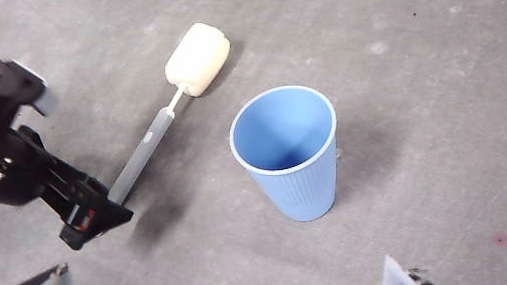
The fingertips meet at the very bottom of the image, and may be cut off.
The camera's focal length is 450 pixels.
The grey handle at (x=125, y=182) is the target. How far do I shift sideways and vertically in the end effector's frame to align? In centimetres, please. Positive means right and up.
-12, -10

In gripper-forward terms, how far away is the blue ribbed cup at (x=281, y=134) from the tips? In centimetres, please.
28

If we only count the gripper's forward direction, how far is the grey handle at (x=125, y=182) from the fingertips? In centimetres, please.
35

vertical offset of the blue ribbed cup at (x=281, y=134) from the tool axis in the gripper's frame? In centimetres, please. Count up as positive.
-3

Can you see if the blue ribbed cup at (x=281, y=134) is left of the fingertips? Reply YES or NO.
NO

